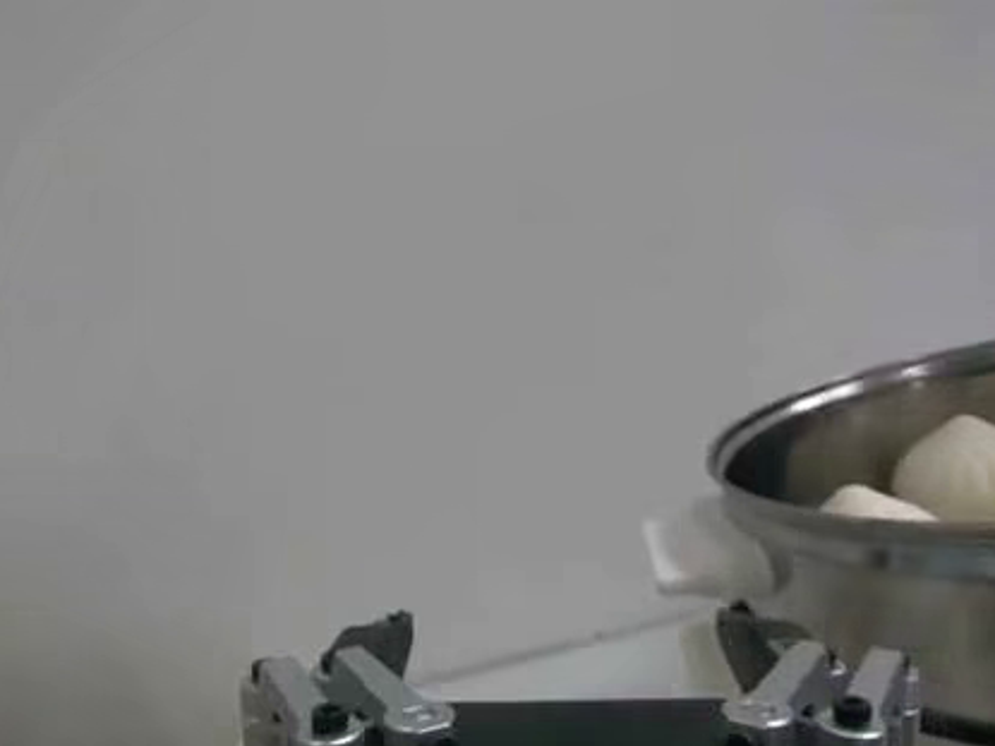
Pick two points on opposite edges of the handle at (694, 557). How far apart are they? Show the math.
Real size: about 4.3 cm
Opposite edges: (652, 570), (754, 541)
Size in the image = sqrt((754 - 652)^2 + (570 - 541)^2) = 106 px
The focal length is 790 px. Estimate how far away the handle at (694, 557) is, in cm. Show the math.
Distance from the camera = focal length * real size / size in the image = 790 * 4.3 / 106 = 32.0 cm
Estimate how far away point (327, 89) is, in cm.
60.4
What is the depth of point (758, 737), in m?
0.152
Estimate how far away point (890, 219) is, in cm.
65.6
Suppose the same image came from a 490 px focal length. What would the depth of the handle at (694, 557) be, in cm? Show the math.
Distance from the camera = focal length * real size / size in the image = 490 * 4.3 / 106 = 19.9 cm
